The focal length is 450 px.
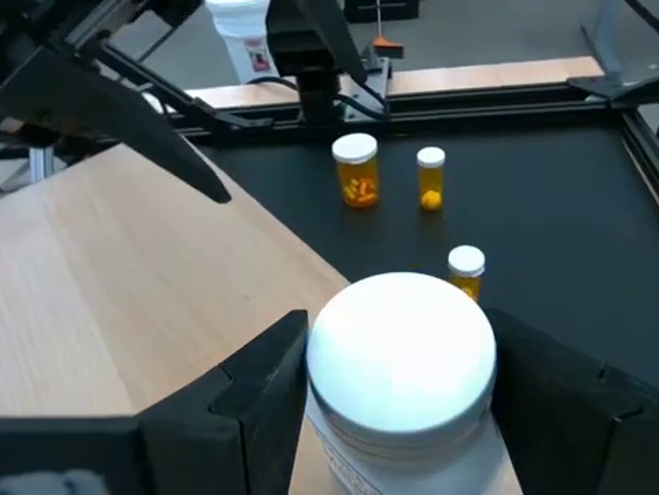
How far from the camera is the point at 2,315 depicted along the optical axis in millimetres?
240

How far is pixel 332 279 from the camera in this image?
21.8 centimetres

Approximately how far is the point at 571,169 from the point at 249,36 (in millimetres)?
1982

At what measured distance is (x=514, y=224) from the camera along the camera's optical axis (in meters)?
0.425

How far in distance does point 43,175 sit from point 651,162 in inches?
28.41

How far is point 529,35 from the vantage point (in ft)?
8.696

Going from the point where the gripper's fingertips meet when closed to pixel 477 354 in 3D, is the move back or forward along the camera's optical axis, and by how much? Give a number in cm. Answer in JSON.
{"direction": "back", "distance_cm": 2.5}

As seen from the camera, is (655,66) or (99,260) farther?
(655,66)

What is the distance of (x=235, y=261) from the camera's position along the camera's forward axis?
0.785ft

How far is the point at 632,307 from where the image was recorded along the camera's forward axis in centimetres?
34.1

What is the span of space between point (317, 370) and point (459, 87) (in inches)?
24.80

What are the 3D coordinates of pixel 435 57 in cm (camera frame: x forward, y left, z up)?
(264.2, -63.9, 113.9)

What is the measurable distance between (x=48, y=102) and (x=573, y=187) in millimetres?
454

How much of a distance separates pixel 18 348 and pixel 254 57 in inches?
87.79

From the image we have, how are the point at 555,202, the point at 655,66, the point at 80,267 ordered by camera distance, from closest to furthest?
the point at 80,267 → the point at 555,202 → the point at 655,66

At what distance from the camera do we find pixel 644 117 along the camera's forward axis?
50.9 centimetres

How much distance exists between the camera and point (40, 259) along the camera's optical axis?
0.270 meters

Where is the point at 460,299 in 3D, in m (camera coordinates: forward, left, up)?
(0.094, -0.028, -0.011)

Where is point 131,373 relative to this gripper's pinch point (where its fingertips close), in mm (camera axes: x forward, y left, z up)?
(91, 103, -36)

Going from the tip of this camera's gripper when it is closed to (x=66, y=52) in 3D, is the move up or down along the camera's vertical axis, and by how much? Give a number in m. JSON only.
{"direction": "up", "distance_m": 0.088}

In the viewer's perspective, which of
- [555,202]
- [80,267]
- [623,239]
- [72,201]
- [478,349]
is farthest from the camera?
[555,202]

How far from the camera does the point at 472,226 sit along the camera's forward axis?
0.435 m

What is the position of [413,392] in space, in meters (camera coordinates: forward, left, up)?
(0.081, -0.016, -0.027)

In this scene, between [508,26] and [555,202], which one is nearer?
[555,202]

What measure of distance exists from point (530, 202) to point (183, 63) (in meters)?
3.117

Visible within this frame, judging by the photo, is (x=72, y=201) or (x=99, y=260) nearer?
(x=99, y=260)

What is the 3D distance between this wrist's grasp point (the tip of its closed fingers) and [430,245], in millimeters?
329
